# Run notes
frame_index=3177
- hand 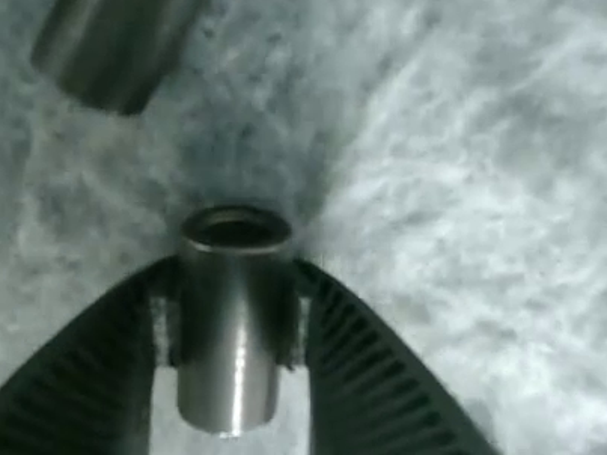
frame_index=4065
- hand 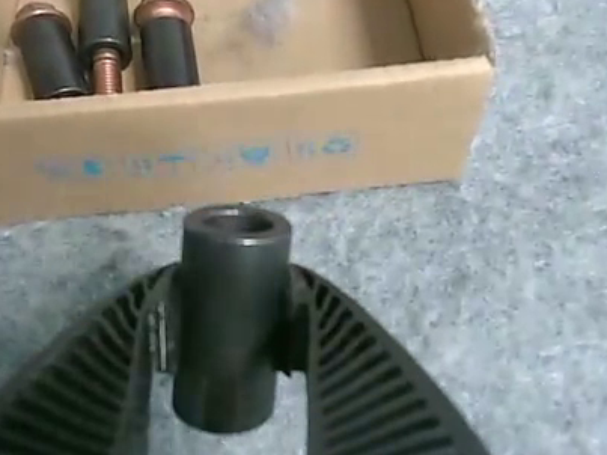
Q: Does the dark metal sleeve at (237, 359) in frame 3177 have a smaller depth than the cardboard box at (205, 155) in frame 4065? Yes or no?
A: Yes
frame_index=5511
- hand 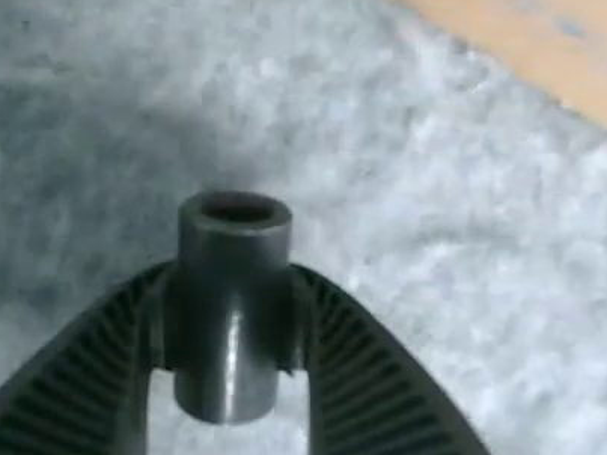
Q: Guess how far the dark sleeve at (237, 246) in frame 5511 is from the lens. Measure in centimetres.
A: ~10.4 centimeters
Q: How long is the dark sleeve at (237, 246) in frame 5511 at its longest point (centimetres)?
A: ~3.8 centimeters
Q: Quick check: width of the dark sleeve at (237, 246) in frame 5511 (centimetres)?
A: ~2.3 centimeters
